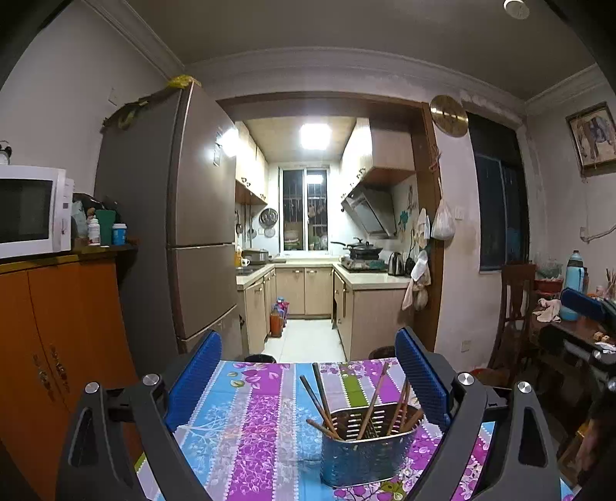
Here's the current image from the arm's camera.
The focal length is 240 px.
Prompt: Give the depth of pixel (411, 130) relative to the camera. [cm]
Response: 155.0 cm

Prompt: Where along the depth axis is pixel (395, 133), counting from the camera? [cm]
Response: 159.4 cm

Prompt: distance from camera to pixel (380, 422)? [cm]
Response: 31.4 cm

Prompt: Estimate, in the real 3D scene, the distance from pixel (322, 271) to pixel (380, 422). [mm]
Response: 2872 mm

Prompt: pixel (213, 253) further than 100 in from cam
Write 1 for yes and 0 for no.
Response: 0

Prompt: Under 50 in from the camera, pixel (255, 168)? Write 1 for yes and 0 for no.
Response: 0

